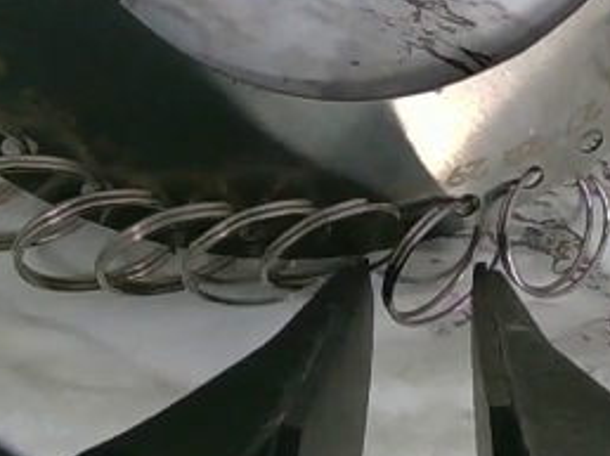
1. Pixel (x=150, y=194) vs pixel (x=568, y=435): how much deeper into the scene is the first?
The offset in depth of pixel (x=150, y=194) relative to pixel (x=568, y=435) is 54 mm.
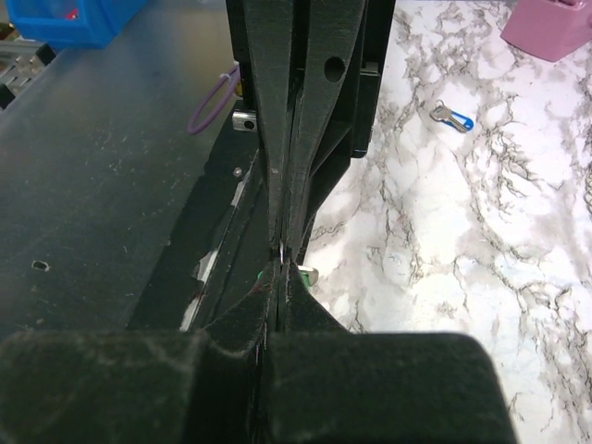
2. Pixel (x=134, y=108) vs pixel (x=356, y=45): how much deeper into the scene is the first?
The offset in depth of pixel (x=134, y=108) relative to pixel (x=356, y=45) is 387 mm.
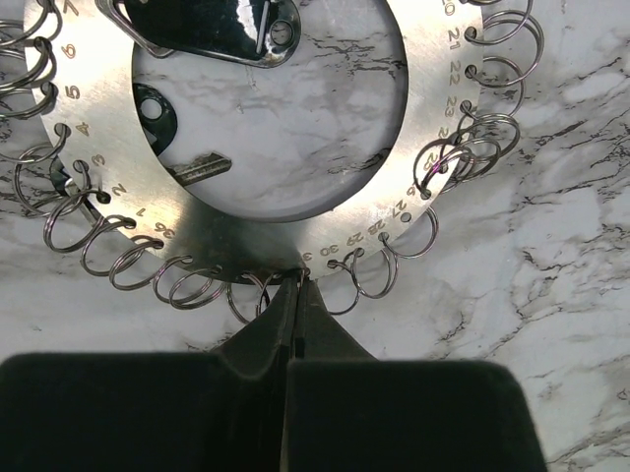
3. Pixel (x=589, y=446) vs pixel (x=282, y=216): how much deeper into the scene is the first?
The offset in depth of pixel (x=589, y=446) relative to pixel (x=282, y=216) is 125 mm.
